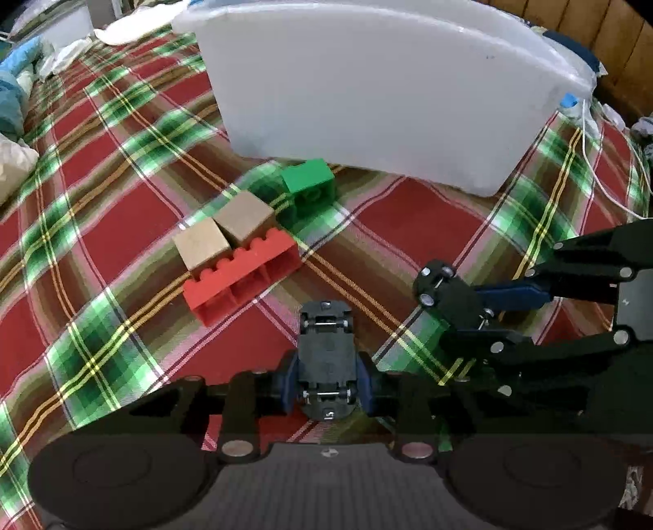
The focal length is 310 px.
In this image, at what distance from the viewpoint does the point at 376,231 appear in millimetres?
208

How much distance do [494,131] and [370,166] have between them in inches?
4.08

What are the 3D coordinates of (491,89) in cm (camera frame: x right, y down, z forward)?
(9.9, -12.1, 13.5)

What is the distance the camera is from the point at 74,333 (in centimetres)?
16.8

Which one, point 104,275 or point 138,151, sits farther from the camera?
point 138,151

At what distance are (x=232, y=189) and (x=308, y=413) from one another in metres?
0.173

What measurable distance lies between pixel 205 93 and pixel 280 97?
0.628 ft

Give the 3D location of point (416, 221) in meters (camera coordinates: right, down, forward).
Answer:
(0.065, -0.050, 0.213)

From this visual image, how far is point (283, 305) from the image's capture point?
0.606 feet

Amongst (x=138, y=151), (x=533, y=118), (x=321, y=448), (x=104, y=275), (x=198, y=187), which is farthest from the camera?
(x=138, y=151)

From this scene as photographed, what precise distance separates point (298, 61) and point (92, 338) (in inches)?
9.05

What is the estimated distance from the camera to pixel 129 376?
160mm

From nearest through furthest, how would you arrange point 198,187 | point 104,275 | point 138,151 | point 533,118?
point 533,118
point 104,275
point 198,187
point 138,151

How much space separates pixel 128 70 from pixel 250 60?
17.00 inches

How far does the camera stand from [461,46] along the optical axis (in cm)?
11.1

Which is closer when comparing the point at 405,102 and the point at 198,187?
the point at 405,102

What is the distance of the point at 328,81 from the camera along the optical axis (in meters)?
0.158

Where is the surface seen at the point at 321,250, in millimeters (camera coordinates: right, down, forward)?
(-4, -26, 201)

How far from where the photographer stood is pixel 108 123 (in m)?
0.278

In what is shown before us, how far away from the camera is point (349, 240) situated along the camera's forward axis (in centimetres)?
20.5

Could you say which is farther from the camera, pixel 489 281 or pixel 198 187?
pixel 198 187

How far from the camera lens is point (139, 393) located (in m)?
0.156

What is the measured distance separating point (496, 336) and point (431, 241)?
0.093m
